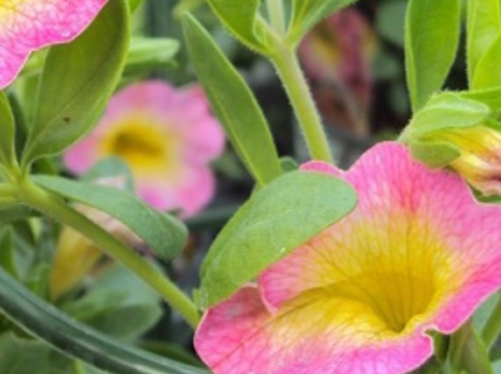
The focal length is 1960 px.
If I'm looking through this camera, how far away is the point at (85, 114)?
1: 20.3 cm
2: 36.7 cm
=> 1
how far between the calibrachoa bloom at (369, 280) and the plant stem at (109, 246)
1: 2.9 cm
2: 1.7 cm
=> 1
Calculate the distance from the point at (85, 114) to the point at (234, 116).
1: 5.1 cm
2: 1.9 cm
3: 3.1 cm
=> 2
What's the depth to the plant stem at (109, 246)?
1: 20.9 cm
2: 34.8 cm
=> 1
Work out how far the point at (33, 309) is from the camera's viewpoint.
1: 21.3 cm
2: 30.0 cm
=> 1
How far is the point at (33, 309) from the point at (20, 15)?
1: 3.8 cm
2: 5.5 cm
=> 1
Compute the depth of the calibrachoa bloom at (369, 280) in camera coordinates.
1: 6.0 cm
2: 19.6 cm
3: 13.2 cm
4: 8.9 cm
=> 2
